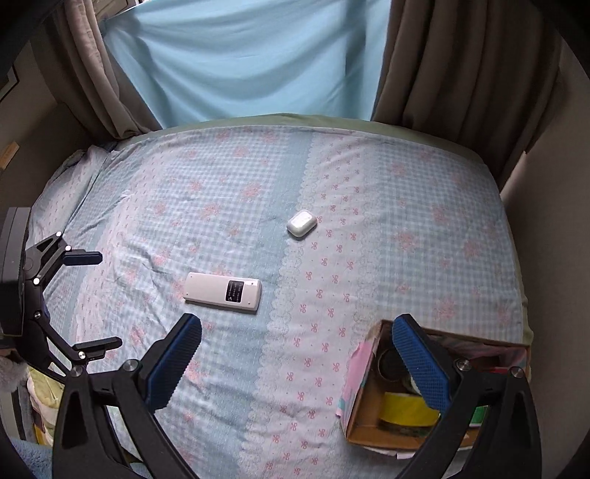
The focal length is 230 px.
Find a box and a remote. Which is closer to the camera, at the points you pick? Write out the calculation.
Box: at (359, 372), depth: about 26.9 cm
Remote: at (222, 292), depth: about 39.9 cm
Compare the depths: 26.9 < 39.9
Answer: box
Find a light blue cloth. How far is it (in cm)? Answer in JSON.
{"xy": [250, 59], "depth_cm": 64.2}
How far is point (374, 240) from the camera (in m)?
0.429
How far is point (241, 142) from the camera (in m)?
0.604
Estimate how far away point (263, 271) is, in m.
0.430
